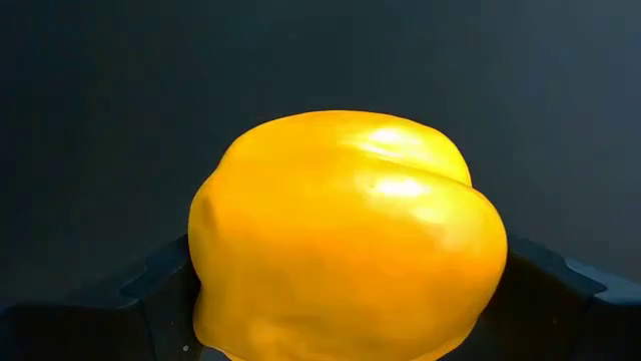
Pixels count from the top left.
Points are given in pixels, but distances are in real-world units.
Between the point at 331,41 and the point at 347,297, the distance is 21.0 cm.
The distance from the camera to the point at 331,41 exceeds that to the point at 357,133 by 15.9 cm.
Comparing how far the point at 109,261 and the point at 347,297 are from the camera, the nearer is the point at 347,297.
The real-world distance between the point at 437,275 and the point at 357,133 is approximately 3.5 cm.
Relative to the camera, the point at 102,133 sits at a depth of 25.4 cm.
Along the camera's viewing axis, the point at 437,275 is 6.7 cm out.
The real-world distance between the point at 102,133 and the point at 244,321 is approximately 24.9 cm.
